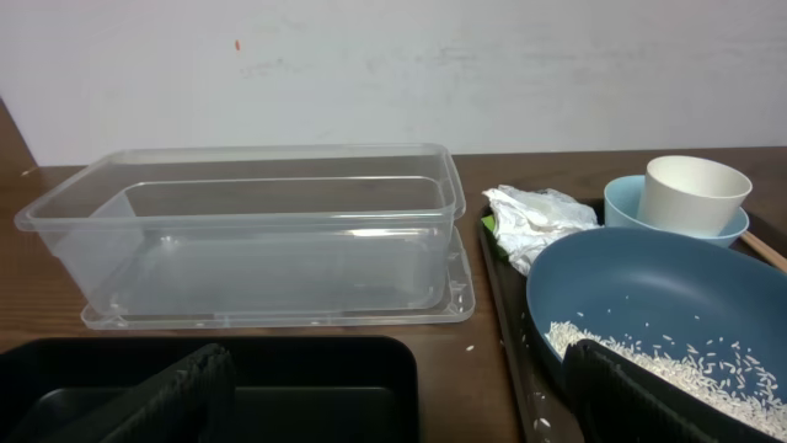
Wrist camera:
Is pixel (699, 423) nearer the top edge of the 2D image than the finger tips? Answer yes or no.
No
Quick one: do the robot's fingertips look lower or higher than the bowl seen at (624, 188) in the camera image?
Lower
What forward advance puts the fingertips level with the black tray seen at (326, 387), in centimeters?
About 12.3 cm
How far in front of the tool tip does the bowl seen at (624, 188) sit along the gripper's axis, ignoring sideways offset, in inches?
About 12.1 in
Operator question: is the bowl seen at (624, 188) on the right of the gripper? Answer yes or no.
Yes
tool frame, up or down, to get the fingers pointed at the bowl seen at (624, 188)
Down
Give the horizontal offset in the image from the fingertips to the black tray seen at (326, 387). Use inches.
Left: 1.9 in
